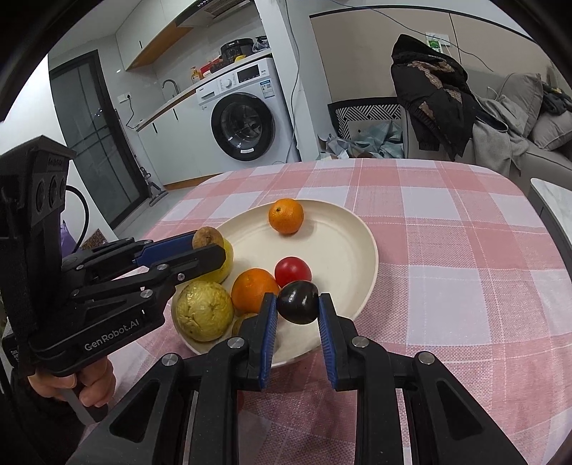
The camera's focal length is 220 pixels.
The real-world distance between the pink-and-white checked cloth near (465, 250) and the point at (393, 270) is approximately 8.4 cm.
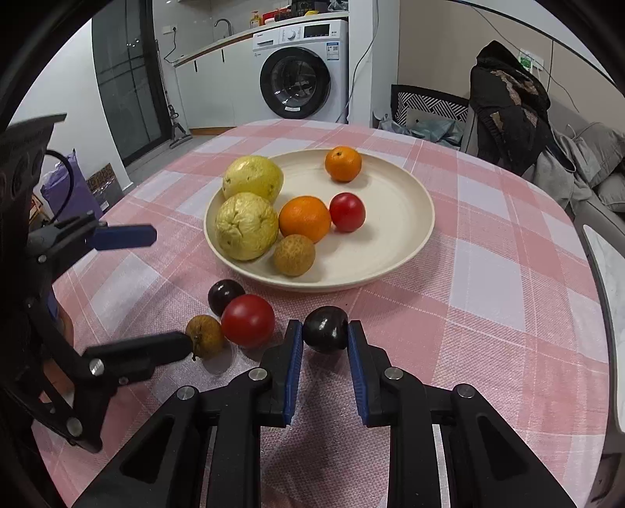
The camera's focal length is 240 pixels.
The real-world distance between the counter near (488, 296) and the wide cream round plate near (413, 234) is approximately 7.9 cm.
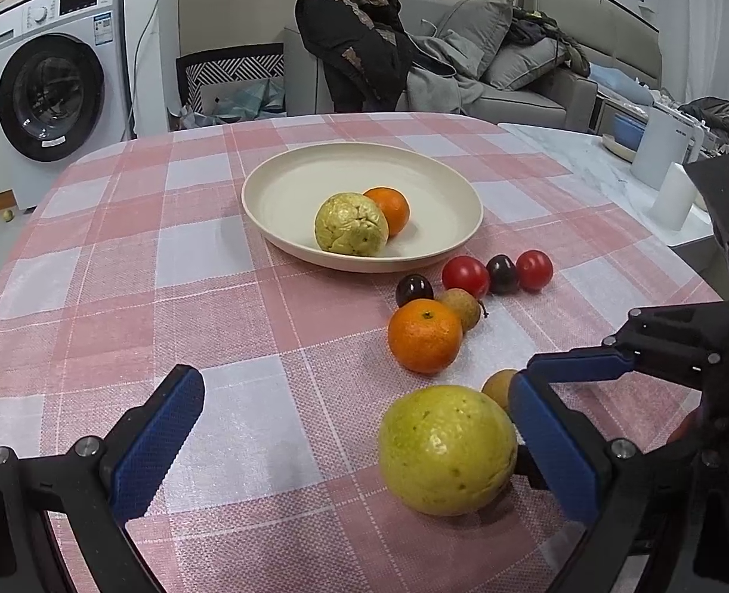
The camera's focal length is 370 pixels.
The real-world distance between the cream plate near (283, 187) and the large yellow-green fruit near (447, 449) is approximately 31.3 cm.
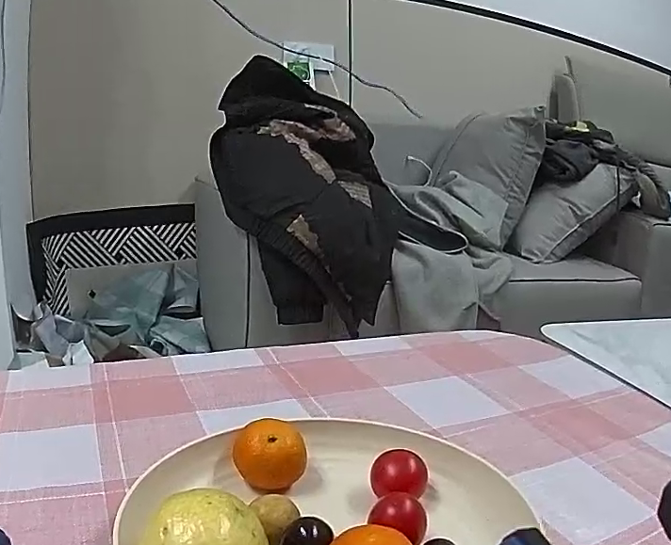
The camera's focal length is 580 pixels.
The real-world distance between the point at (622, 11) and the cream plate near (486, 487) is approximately 313.4 cm.
